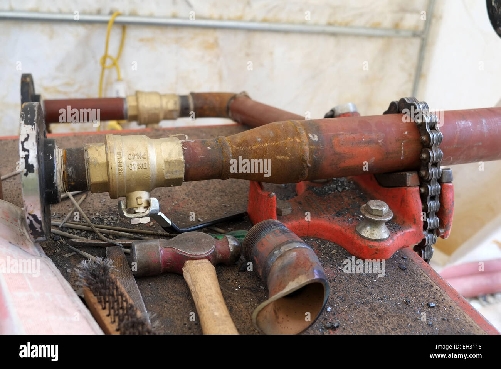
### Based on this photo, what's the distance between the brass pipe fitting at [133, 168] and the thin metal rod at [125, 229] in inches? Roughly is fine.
~4 inches.

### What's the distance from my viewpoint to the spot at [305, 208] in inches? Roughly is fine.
~25 inches.

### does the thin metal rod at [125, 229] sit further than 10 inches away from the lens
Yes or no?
Yes.

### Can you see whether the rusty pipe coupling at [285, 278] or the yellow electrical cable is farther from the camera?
The yellow electrical cable.

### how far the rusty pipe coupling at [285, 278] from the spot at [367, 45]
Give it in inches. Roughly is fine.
~38 inches.

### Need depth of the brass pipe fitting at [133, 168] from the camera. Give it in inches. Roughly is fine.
~21 inches.

